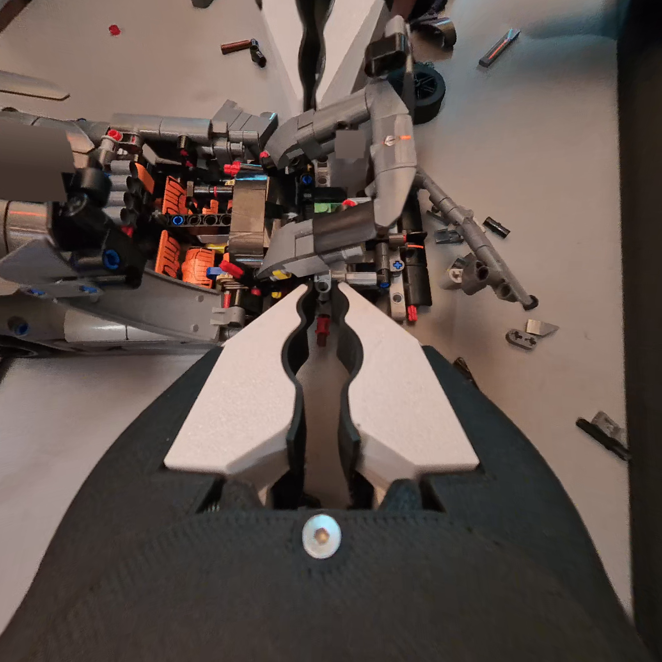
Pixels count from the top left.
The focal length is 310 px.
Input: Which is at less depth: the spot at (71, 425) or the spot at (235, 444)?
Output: That would be the spot at (235, 444).
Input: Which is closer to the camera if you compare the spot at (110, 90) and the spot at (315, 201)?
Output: The closer one is the spot at (315, 201).
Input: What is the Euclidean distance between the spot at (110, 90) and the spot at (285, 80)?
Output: It's about 180 millimeters.
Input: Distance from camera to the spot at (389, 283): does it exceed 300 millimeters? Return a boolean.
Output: false
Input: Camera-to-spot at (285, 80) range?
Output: The spot at (285, 80) sits about 151 millimeters away.
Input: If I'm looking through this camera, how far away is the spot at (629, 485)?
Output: That's 153 millimeters.
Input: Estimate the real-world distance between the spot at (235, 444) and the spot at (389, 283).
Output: It's about 122 millimeters.
